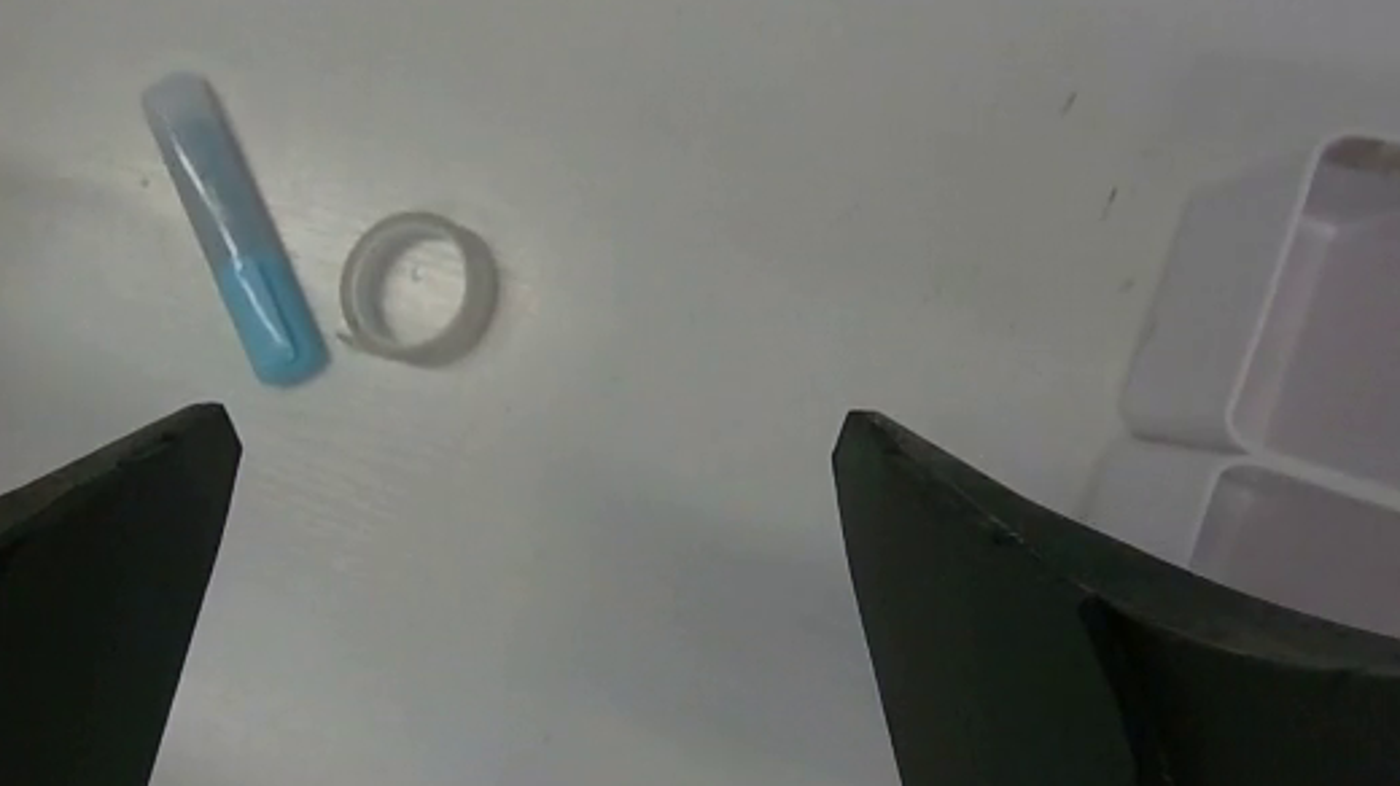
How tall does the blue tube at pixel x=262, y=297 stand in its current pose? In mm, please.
15 millimeters
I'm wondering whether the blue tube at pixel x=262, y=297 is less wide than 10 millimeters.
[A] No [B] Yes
A
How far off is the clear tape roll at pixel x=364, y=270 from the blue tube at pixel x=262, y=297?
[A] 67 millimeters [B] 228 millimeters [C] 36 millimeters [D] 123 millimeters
C
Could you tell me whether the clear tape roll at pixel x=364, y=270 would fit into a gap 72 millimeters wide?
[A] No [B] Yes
B
